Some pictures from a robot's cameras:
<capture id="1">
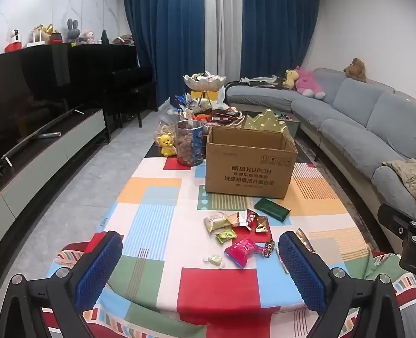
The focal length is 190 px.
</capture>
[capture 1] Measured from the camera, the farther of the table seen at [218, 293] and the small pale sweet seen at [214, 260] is the small pale sweet.
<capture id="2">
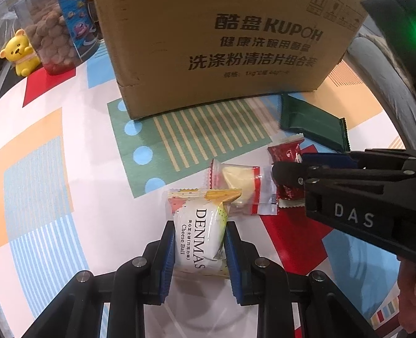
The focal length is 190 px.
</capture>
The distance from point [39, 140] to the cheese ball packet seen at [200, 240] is 20.0 cm.
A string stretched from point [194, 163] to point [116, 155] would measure 6.9 cm.
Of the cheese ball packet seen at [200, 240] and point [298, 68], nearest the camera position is the cheese ball packet seen at [200, 240].
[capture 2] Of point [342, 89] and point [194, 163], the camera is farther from point [342, 89].
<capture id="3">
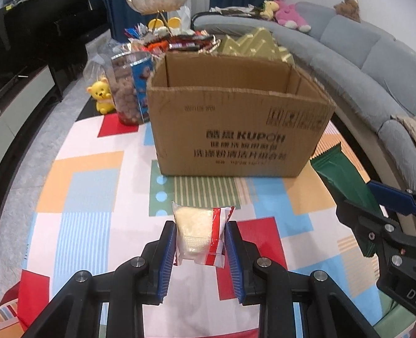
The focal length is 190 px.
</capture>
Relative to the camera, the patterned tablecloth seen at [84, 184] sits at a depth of 28.5 cm.
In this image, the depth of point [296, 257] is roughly 22.7 cm.
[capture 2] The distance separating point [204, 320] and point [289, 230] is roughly 10.2 cm.
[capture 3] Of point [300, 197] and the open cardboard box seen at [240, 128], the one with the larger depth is point [300, 197].
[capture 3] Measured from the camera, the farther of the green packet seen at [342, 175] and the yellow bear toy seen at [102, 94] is the yellow bear toy.
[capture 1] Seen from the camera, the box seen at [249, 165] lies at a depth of 47.7 cm.
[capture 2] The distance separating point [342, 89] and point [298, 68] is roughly 15.9 cm.
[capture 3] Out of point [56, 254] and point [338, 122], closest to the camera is point [56, 254].
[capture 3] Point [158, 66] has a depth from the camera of 23.2 cm.
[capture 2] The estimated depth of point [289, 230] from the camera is 14.7 cm.
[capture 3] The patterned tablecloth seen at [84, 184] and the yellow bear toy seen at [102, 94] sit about 23.0 cm from each other.
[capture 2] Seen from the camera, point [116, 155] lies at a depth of 15.2 cm.
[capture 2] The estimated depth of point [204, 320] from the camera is 11.3 cm.
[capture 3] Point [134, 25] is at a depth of 178.7 cm.
